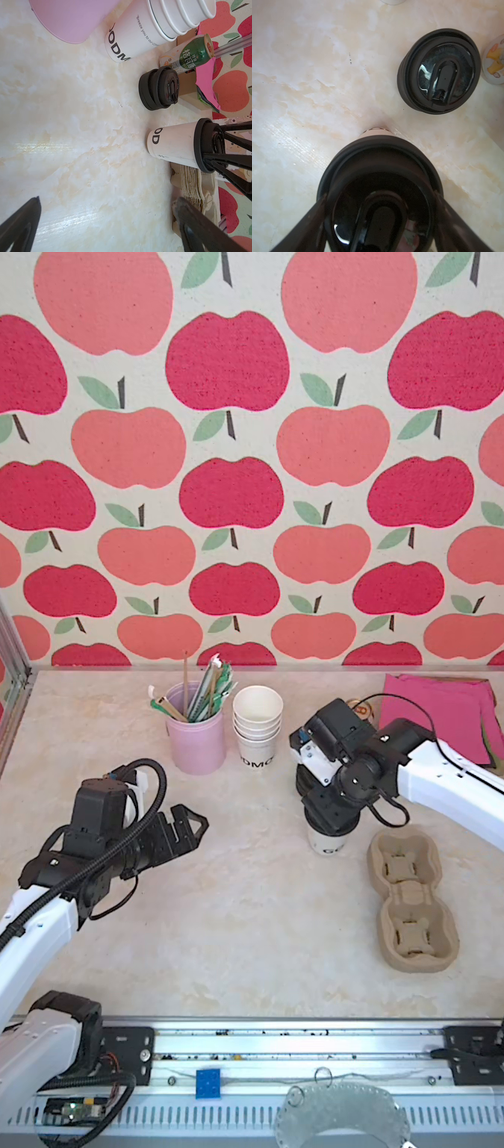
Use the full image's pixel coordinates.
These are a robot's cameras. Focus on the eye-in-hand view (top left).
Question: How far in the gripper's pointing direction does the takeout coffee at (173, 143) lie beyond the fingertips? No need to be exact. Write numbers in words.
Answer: Six inches.

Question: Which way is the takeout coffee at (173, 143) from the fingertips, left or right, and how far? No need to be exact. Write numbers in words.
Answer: Right by five inches.

